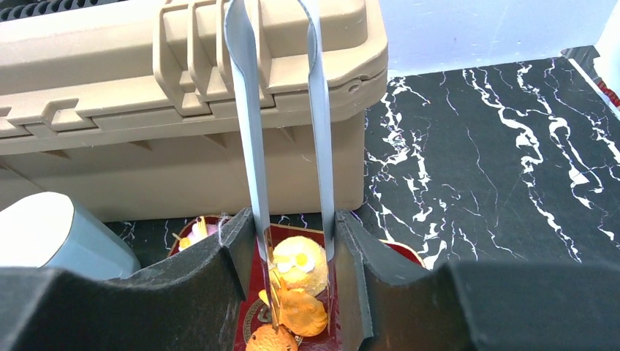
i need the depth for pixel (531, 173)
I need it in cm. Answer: 32.1 centimeters
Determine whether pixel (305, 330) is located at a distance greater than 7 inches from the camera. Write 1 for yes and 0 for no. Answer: 1
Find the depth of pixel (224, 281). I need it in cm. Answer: 9.4 centimeters
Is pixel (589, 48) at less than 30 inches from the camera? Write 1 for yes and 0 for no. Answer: 1
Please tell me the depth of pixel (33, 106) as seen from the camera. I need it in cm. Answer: 19.7 centimeters
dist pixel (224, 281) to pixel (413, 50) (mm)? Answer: 430 millimeters
